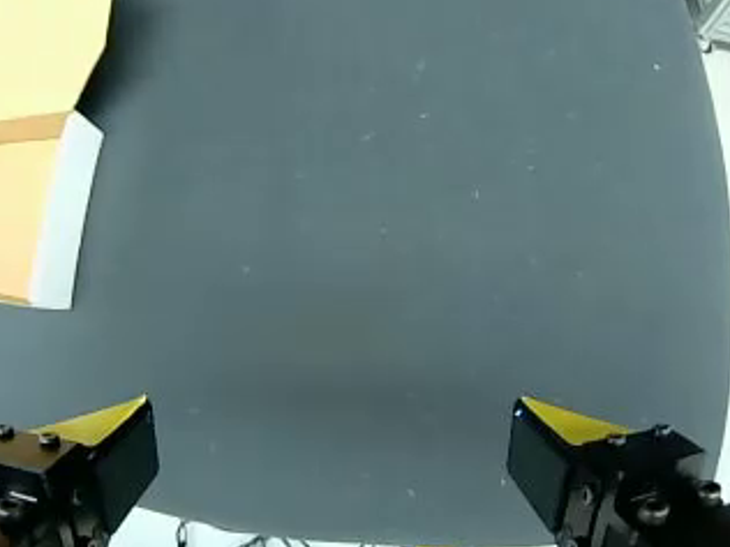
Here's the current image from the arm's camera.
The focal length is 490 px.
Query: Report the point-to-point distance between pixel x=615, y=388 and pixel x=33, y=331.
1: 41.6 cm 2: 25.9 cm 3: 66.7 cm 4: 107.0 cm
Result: 1
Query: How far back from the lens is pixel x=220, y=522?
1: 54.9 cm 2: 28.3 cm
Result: 2
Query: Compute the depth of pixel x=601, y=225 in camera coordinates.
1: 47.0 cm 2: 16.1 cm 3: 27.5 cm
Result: 3
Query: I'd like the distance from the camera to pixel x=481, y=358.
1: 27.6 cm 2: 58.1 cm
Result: 1
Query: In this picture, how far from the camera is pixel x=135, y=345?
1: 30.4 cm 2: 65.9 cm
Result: 1
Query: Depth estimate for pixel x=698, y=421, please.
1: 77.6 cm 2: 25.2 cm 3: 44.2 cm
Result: 2
